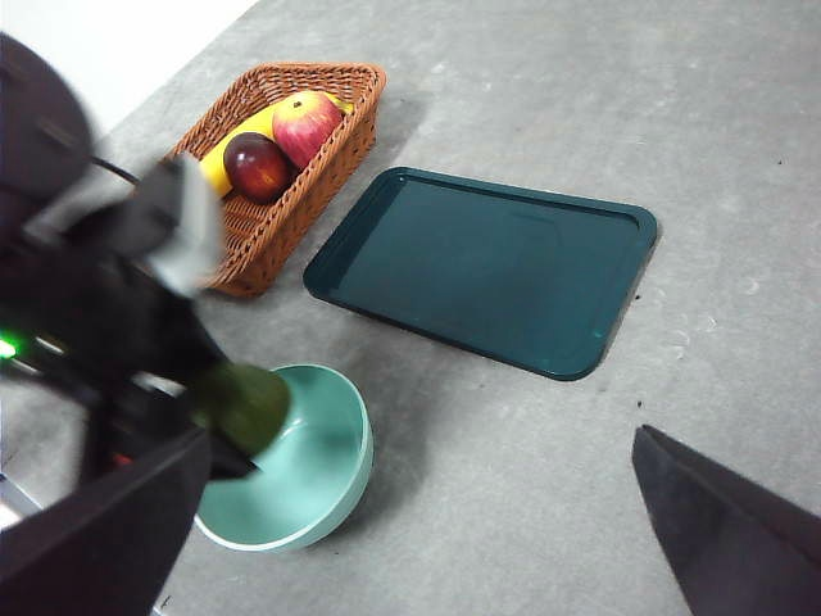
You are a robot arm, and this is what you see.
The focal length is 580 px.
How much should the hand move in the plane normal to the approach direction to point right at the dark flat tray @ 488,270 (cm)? right: 5.4, then down: 6.8
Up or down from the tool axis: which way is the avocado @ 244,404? down
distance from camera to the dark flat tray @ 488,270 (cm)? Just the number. 46.1
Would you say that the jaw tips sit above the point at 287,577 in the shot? yes
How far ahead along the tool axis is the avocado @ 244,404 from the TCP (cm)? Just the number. 15.5
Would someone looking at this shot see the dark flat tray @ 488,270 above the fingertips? yes
